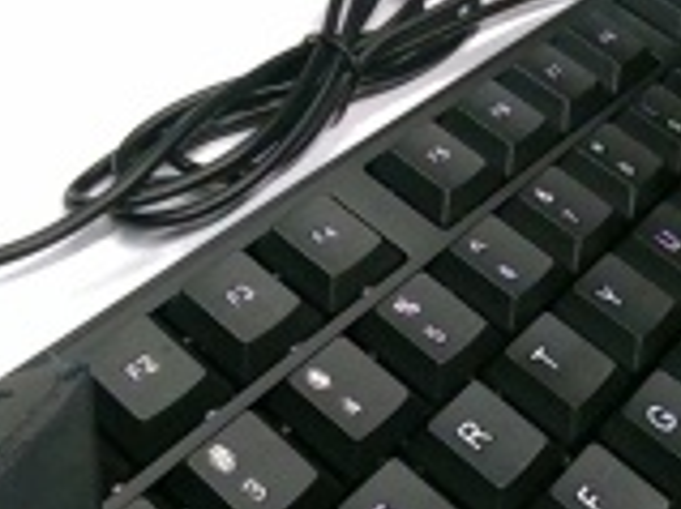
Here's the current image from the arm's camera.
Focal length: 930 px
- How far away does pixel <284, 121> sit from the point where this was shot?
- About 7.3 inches.
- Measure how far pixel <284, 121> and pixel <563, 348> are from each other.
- About 3.0 inches.
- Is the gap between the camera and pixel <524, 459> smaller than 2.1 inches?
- No.
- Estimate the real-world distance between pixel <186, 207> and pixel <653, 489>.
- About 3.7 inches.
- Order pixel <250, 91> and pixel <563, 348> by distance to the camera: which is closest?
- Pixel <563, 348>.
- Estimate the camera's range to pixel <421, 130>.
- About 6.7 inches.
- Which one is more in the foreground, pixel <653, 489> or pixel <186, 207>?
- Pixel <653, 489>.
